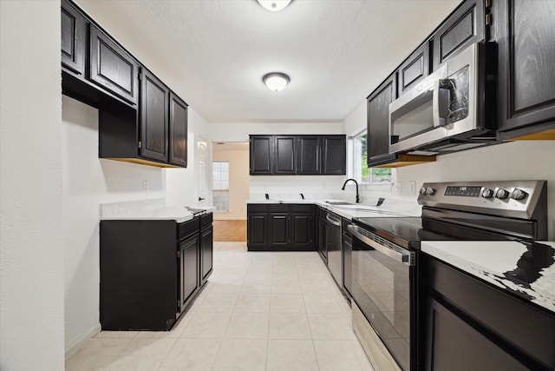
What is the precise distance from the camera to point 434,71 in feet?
4.86

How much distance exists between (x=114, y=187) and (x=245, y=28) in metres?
1.77

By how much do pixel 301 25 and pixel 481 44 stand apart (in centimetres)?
127

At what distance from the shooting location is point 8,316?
53 cm

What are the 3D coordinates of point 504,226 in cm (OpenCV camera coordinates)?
(114, 21, 124)

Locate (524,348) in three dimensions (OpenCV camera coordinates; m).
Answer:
(0.67, 0.44, 0.67)

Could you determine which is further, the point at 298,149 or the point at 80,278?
the point at 298,149

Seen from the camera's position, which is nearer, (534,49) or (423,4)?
(534,49)

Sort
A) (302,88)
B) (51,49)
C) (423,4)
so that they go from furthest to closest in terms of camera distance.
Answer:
(302,88) → (423,4) → (51,49)

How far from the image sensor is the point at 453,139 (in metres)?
1.37

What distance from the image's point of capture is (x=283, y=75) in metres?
2.82

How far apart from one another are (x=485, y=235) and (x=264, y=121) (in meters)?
4.13

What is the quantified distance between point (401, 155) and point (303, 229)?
2.55m

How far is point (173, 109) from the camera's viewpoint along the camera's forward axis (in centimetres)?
270

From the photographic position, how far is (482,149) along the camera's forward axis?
1.59m

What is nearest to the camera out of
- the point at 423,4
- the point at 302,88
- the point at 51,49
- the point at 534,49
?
the point at 51,49

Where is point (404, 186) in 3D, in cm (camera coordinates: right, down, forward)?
(133, 1, 259)

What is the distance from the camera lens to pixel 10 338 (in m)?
0.54

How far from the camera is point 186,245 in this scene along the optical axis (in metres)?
2.19

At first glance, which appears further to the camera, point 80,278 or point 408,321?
point 80,278

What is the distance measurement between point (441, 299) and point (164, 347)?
183cm

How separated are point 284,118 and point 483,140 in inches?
143

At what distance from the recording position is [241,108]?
4.08 m
